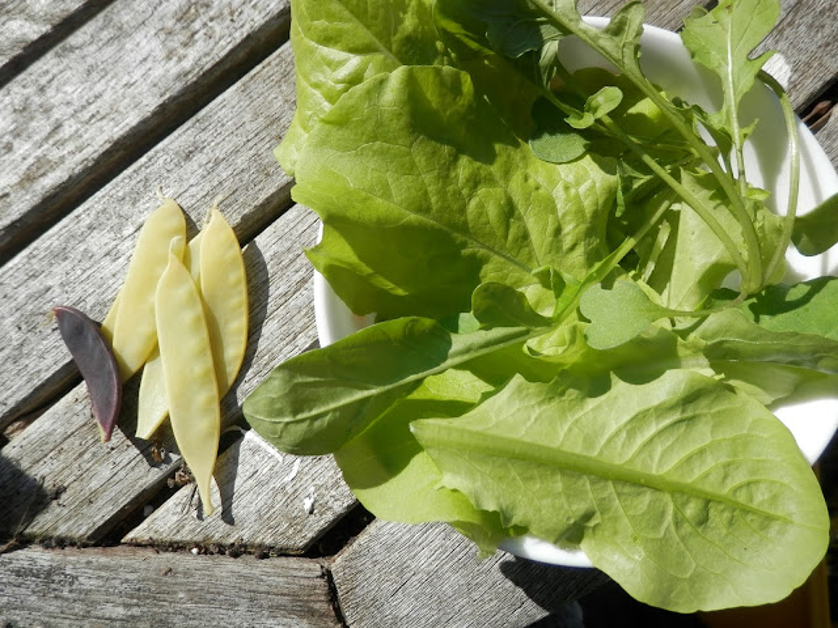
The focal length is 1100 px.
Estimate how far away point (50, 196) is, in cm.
34.6
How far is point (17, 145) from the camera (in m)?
0.346
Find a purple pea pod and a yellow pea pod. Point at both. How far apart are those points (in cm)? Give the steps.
Purple pea pod: at (93, 365), depth ~ 34.0 cm
Yellow pea pod: at (189, 373), depth ~ 33.9 cm
Offset in the image plane ~ 3.0 cm
Depth offset = 34.0 - 33.9 = 0.1 cm
Straight-line distance = sqrt(offset in the image plane**2 + depth offset**2) = sqrt(3.0**2 + 0.1**2) = 3.0 cm
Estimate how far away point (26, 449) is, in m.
0.344
